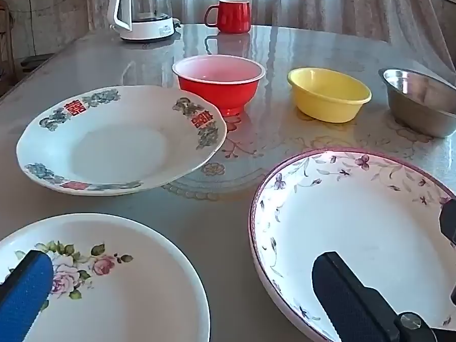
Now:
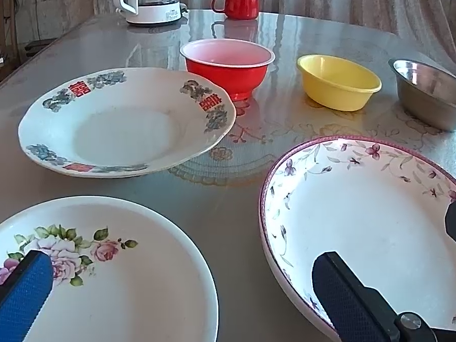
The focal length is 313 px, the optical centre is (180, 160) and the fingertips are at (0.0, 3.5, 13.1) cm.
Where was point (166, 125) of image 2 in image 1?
[159, 142]
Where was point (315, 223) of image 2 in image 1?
[305, 233]
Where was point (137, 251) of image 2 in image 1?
[133, 266]
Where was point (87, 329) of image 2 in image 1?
[85, 339]
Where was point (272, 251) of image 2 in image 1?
[262, 263]
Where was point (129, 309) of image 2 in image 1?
[125, 320]
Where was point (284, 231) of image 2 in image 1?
[274, 243]
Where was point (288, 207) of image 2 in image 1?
[278, 220]
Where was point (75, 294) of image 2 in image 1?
[73, 307]
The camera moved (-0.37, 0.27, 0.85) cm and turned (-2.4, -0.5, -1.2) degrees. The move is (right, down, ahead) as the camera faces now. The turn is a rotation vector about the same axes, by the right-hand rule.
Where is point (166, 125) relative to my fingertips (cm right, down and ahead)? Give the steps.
Match in image 1: (159, 142)
Lens distortion: small
Without the rotation = (159, 142) rotated by (2.4, 0.5, 1.2) degrees = (162, 128)
Disparity in x = 162 - 166 = -4 px, too small to triangulate
Estimated depth ≈ 30.3 cm
Right of the camera = (x - centre x) · depth / focal length = (166 - 180) · 30.3 / 313 = -1.4 cm
Down from the camera = (y - centre y) · depth / focal length = (125 - 160) · 30.3 / 313 = -3.4 cm
From the fingertips = (right, down, depth) - fingertips = (-1.4, -3.4, 30.3) - (0.0, 3.5, 13.1) = (-1.4, -6.9, 17.2) cm
Between the fingers? no
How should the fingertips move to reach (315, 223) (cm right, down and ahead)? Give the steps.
Match in image 1: (305, 233)
Lens distortion: too large to triangulate
Estimated depth ≈ 20.1 cm
Right of the camera ≈ 9.4 cm
Down from the camera ≈ 4.4 cm
From the fingertips = (right, down, depth) - fingertips = (9.4, 4.4, 20.1) - (0.0, 3.5, 13.1) = (9.4, 0.9, 7.0) cm
Between the fingers? no
